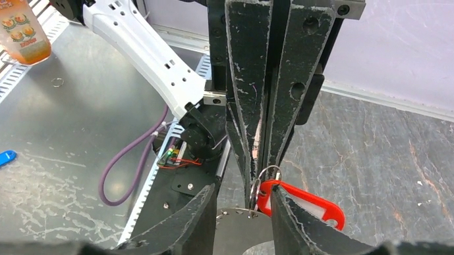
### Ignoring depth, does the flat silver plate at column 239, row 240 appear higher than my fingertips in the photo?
No.

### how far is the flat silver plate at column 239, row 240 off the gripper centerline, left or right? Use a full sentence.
The arm's lateral step to align the jaws with the flat silver plate at column 239, row 240 is 3 millimetres to the left.

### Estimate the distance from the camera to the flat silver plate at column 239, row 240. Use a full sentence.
The flat silver plate at column 239, row 240 appears at a camera distance of 186 millimetres.

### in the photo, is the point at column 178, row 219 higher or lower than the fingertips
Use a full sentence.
In the photo, the point at column 178, row 219 appears lower than the fingertips.

